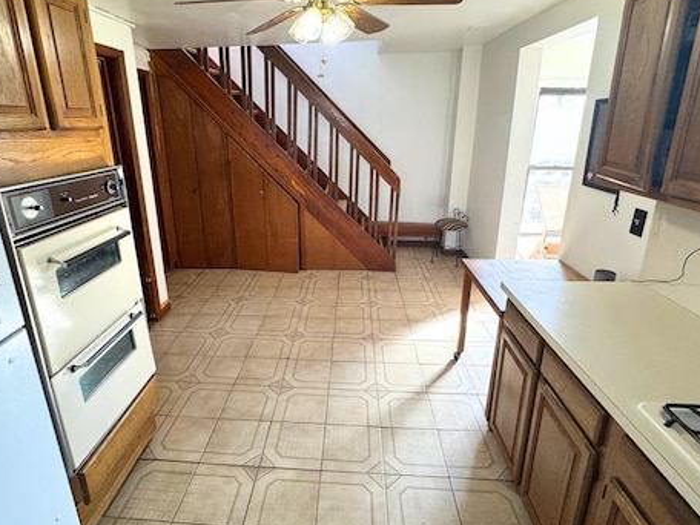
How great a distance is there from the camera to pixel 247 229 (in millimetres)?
4254

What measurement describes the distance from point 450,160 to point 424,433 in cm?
361

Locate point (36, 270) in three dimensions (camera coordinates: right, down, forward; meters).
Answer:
(-1.01, 0.02, 1.18)

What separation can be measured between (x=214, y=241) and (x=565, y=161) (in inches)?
159

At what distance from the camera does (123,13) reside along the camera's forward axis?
2530 mm

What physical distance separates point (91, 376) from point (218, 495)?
0.80 meters

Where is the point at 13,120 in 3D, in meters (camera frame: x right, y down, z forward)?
(-1.08, -0.46, 1.16)

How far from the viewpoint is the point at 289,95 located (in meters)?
4.12

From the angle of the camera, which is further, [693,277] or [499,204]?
[499,204]

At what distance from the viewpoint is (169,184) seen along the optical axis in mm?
4059

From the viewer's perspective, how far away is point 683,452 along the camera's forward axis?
946mm

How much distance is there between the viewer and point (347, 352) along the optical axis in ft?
9.71

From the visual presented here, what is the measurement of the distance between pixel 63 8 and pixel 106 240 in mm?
905

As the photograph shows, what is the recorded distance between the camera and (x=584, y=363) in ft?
4.22

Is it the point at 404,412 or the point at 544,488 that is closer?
the point at 544,488

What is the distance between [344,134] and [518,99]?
1666 millimetres

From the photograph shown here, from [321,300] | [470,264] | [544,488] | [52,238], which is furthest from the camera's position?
[321,300]

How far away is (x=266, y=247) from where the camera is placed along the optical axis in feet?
14.2

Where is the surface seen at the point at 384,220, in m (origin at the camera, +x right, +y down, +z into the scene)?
(0.43, -0.58, 5.23)

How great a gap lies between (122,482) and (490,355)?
241cm

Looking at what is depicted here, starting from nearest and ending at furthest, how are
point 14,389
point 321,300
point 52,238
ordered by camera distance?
point 14,389, point 52,238, point 321,300

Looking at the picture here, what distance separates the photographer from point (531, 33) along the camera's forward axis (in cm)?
314
